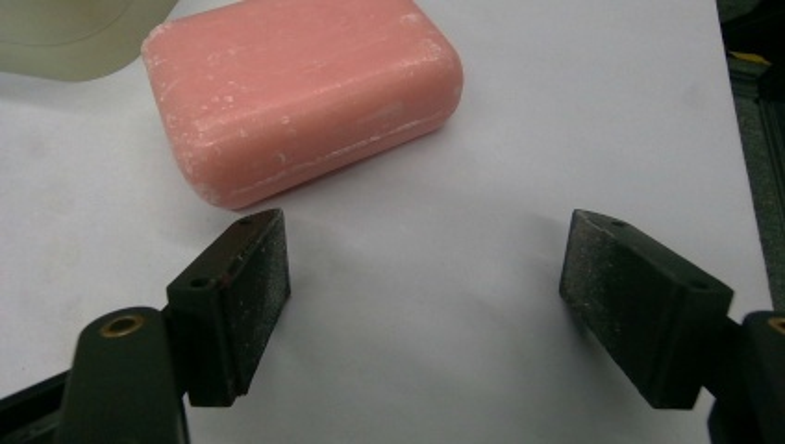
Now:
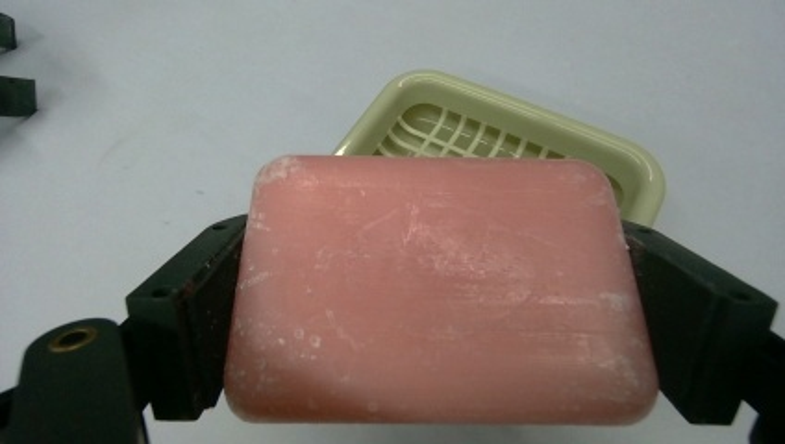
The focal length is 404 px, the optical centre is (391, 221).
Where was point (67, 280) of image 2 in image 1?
out of view
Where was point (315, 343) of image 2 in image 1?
moved
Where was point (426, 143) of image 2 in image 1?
out of view
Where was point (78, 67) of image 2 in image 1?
out of view
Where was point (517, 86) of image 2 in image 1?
out of view
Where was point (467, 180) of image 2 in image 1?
out of view
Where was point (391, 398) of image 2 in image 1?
moved
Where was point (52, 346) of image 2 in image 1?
on the gripper
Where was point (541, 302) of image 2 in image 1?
moved
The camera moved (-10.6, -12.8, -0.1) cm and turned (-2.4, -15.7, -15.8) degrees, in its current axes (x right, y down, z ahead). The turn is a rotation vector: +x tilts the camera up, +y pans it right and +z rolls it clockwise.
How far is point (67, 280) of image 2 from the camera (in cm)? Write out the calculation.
Match in image 1: out of view, so can't triangulate
Estimated depth ≈ 19.7 cm
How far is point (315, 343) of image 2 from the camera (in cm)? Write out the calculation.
Match in image 1: it moved, so can't triangulate
Estimated depth ≈ 6.7 cm
